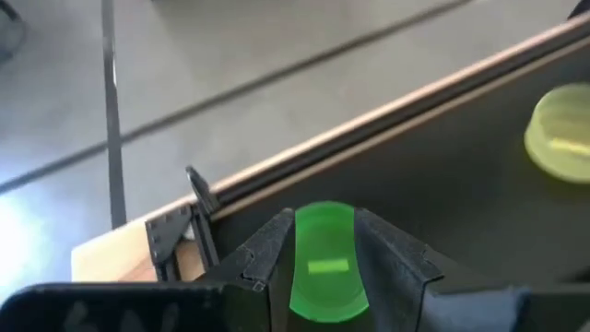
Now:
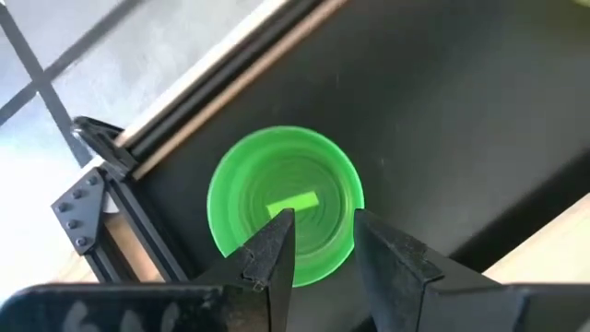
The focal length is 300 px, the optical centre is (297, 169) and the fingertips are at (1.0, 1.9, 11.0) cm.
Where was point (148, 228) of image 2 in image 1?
[213, 257]
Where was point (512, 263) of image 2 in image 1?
out of view
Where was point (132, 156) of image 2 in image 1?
[218, 201]
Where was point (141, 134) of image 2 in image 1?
[232, 186]
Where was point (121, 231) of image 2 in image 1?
[187, 256]
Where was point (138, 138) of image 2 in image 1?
[229, 189]
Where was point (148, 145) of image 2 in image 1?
[233, 196]
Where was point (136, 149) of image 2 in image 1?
[224, 197]
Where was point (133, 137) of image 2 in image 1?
[225, 187]
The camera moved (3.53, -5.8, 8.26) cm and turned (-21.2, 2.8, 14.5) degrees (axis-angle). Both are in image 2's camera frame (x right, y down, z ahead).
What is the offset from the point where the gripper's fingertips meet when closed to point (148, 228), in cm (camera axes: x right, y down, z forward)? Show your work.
Same point in image 1: (213, 257)
Lens distortion: small
Corrected for the turn = (213, 257) rotated by (21.2, -2.8, -14.5) degrees = (212, 164)
Disparity in x = 212 − 148 = 64 px
Pixels from centre = 212 − 297 = -85 px
Depth = (focal length × move right − pixels from centre × move ahead) ÷ disparity = (300 × 3.53 − (-85) × 8.26) ÷ 64 = (1059 − (-702.1)) ÷ 64 = 1761.1 ÷ 64 = 27.5 cm
Right of the camera ≈ -13.8 cm
Down from the camera ≈ 5.5 cm
Offset = (right, down, depth) − fingertips = (-13.8, 5.5, 27.5) − (1.0, 1.9, 11.0) = (-14.8, 3.6, 16.5) cm
Is that point where the fingertips would close? no
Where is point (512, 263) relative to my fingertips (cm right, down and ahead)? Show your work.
Same point in image 1: out of view, so can't triangulate
Depth by eye ≈ 19.1 cm
Right of the camera ≈ 13.9 cm
Down from the camera ≈ 6.1 cm
Offset = (right, down, depth) − fingertips = (13.9, 6.1, 19.1) − (1.0, 1.9, 11.0) = (12.9, 4.2, 8.1) cm
Is that point where the fingertips would close? no
